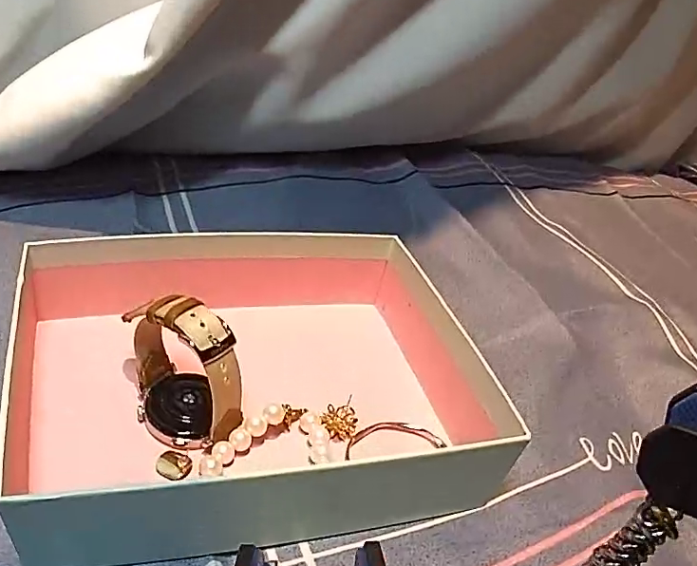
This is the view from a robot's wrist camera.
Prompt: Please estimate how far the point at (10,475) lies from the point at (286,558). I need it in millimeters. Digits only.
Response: 107

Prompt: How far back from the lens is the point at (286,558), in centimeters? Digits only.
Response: 20.1

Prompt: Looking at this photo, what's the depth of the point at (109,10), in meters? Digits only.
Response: 0.328

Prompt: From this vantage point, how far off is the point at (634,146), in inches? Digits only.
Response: 27.4

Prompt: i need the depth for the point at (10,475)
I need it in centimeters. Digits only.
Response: 16.2

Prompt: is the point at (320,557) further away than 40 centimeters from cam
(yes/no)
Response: no

